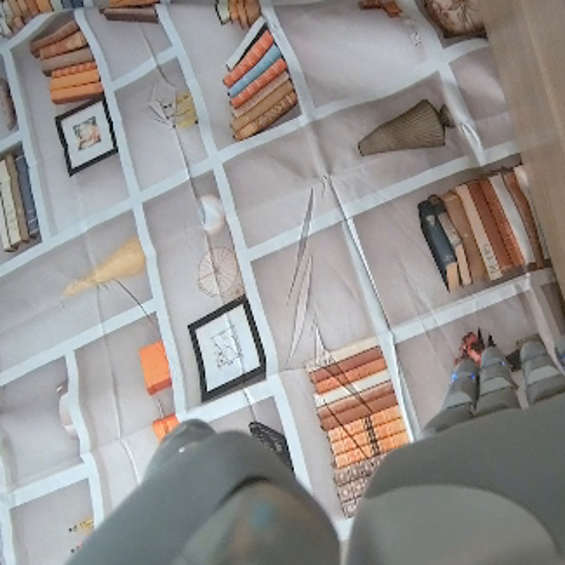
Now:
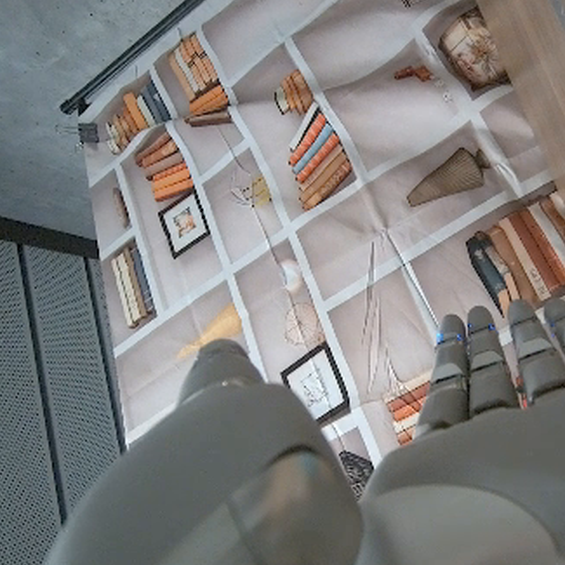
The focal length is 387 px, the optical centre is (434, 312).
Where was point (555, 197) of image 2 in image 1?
[519, 171]
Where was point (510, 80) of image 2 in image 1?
[486, 35]
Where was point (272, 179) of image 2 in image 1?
[200, 99]
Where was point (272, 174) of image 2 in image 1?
[201, 93]
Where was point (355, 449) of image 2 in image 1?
[268, 420]
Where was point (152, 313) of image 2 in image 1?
[35, 238]
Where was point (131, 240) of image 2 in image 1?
[16, 146]
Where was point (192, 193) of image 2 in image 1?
[100, 100]
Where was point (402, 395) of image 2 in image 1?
[327, 365]
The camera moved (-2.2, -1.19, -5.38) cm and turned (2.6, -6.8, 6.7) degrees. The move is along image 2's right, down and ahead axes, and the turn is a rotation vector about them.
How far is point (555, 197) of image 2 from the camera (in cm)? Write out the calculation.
In image 1: (519, 171)
Lens distortion: small, but non-square pixels can throw off triangulation
Depth ≈ 56.2 cm
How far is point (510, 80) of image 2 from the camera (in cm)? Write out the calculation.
In image 1: (486, 35)
Lens distortion: small, but non-square pixels can throw off triangulation
Depth ≈ 60.6 cm
